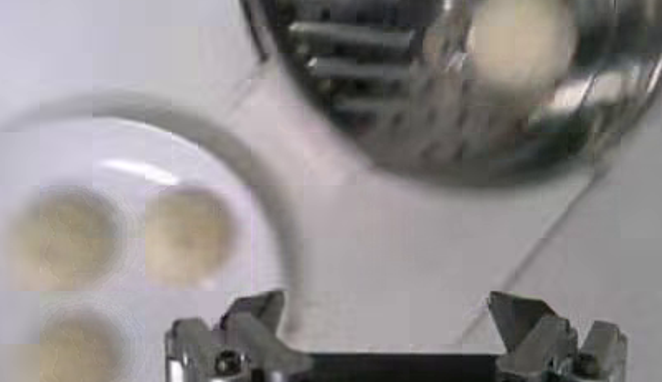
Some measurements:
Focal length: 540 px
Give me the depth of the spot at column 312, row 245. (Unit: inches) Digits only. 20.4
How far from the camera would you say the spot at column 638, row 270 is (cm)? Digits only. 54.0
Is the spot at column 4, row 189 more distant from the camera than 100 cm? No.
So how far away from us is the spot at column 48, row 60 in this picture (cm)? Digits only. 46.5
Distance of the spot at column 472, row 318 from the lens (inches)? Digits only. 21.9
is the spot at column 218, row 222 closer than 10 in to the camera No.
